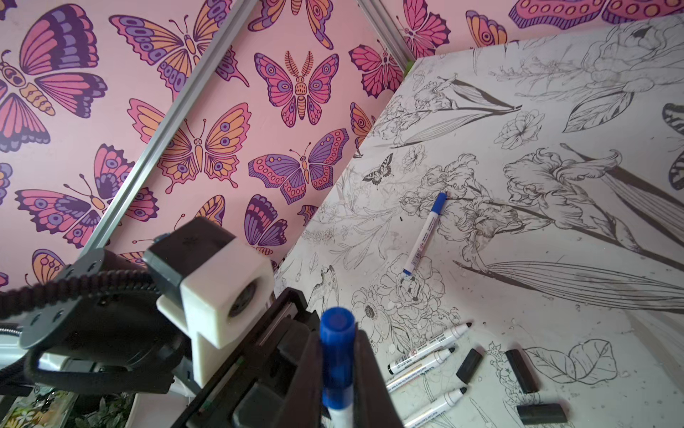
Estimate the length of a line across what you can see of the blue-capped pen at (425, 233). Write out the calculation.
Physical size ≈ 14.3 cm
Edge pixels: (405, 277), (444, 193)
Apparent size = √((444 − 405)² + (277 − 193)²) = 93 px
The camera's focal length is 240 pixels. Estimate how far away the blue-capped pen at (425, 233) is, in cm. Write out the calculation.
Depth = focal length × physical size ÷ apparent size = 240 × 14.3 ÷ 93 = 36.9 cm
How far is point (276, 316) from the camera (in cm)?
17.1
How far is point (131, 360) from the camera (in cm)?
15.5
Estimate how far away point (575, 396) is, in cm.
21.5
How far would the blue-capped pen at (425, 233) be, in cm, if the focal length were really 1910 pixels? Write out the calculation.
Depth = focal length × physical size ÷ apparent size = 1910 × 14.3 ÷ 93 = 293.7 cm
